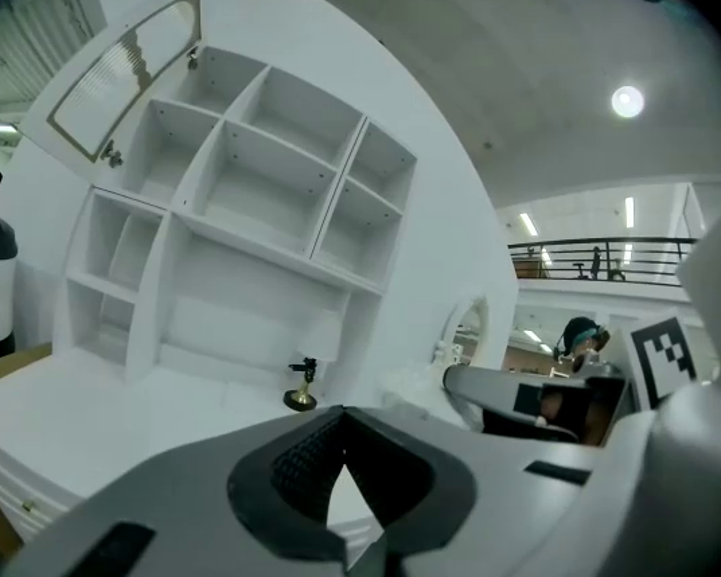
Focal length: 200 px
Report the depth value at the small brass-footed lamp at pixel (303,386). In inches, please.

Roughly 28.5 in from the viewpoint.

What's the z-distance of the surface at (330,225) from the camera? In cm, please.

Roughly 89.6 cm from the viewpoint.

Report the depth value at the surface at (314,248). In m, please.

About 0.606 m.

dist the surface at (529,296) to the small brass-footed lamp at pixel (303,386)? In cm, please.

Roughly 405.7 cm in a straight line.

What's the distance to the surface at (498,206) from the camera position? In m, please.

Close to 4.028 m.

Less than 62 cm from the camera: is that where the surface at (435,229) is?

No.

